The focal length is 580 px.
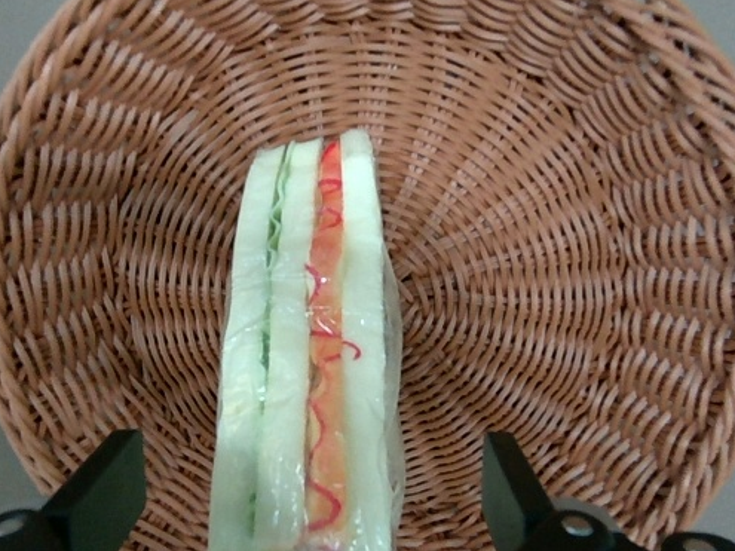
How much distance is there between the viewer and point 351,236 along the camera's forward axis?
7.31 inches

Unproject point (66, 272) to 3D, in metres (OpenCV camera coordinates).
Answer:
(-0.121, -0.001, 0.229)

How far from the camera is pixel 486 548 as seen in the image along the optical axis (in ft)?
0.834

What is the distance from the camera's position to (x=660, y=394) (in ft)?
0.755

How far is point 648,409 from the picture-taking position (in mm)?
234

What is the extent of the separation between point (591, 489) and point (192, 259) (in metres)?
0.193

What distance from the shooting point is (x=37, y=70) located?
190 millimetres

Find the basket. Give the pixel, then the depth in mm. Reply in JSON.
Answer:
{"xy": [578, 189], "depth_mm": 232}

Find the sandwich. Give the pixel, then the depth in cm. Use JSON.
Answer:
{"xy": [312, 383], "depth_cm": 16.6}

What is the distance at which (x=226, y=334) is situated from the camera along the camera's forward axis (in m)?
0.179

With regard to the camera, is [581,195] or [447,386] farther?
[447,386]

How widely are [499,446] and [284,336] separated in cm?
7.0

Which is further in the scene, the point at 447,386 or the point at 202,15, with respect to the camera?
the point at 447,386

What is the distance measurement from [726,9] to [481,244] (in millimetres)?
136

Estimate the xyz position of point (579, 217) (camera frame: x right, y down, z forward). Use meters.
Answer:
(0.087, -0.024, 0.236)

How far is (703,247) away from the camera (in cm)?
20.8

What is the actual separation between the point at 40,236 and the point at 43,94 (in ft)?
0.184

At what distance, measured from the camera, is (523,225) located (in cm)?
23.5

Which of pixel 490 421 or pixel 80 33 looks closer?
pixel 80 33
